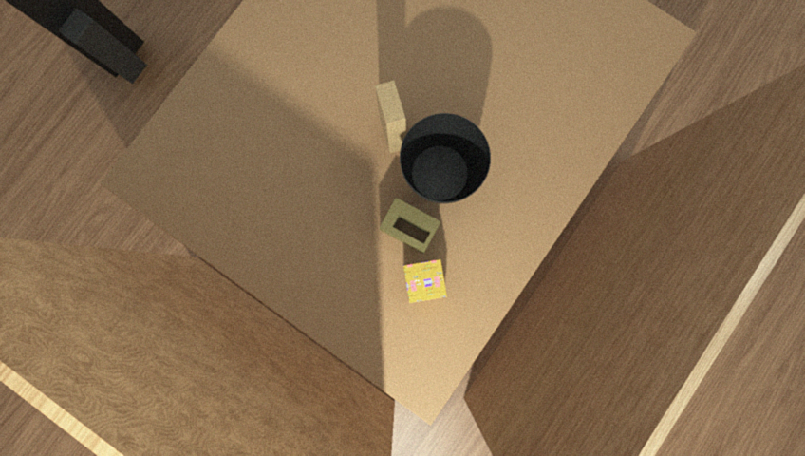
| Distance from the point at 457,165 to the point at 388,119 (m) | 0.27 |
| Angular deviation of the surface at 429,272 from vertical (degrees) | 90 |
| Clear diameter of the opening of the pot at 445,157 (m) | 0.18 |
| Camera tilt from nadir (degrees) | 6 |
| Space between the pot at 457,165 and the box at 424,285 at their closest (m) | 0.12 |
